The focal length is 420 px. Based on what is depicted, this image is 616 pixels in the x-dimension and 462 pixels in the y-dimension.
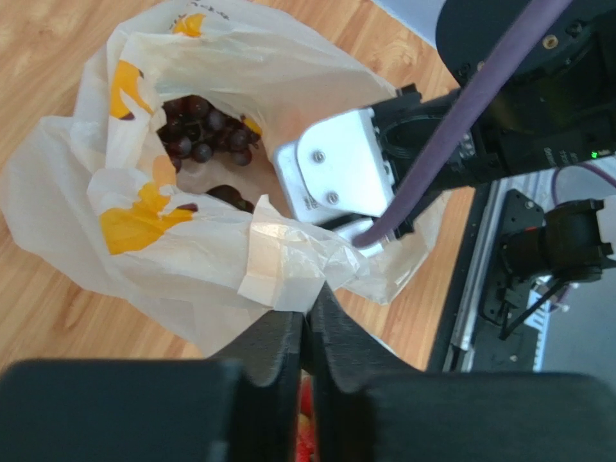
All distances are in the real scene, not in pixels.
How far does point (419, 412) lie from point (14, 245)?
0.412 meters

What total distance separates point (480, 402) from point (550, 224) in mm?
522

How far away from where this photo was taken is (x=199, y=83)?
324 mm

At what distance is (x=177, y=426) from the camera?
3.0 cm

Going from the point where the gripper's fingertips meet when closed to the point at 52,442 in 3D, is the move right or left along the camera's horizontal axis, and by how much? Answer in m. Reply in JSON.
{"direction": "left", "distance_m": 0.018}

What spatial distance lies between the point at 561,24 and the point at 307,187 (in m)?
0.111

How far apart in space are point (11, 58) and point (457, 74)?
41.7 centimetres

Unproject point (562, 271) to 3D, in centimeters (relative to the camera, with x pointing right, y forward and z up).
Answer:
(29.5, 47.8, -4.7)

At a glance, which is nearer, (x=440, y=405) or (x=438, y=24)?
(x=440, y=405)

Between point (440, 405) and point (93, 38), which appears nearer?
point (440, 405)

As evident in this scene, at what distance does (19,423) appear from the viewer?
0.030m

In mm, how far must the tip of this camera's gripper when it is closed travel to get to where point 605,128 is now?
149

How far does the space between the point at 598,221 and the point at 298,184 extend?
39.4 centimetres

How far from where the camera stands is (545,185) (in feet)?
2.075

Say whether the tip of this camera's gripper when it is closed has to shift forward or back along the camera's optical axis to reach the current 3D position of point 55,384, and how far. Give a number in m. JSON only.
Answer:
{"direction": "back", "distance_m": 0.117}

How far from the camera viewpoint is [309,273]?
0.439ft

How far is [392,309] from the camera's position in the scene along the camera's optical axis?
48.2 cm

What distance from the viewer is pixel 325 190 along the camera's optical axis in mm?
192

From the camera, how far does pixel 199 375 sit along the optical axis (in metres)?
0.033

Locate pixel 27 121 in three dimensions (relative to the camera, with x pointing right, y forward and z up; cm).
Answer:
(-25.7, 37.9, 10.0)

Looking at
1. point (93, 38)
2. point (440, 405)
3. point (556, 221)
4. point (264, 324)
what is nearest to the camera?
point (440, 405)

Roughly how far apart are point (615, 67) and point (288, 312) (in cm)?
15.0

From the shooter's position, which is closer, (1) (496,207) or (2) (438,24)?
(2) (438,24)

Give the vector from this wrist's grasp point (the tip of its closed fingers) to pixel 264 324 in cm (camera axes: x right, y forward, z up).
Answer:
(-1.0, -5.0, -0.2)

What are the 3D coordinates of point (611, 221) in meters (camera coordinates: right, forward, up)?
(0.312, 0.422, 0.010)

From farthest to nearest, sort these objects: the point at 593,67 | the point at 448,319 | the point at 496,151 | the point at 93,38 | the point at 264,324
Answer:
the point at 448,319
the point at 93,38
the point at 496,151
the point at 593,67
the point at 264,324

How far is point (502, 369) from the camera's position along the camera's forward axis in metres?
0.515
